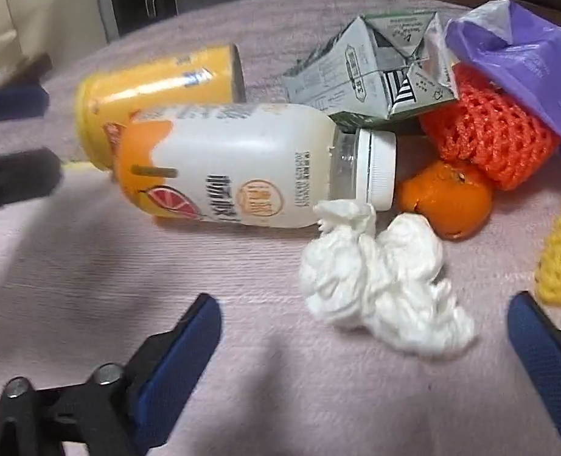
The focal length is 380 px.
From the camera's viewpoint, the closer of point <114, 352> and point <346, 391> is point <346, 391>.
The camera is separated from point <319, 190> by 159 mm.
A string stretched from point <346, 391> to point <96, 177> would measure 230 mm.
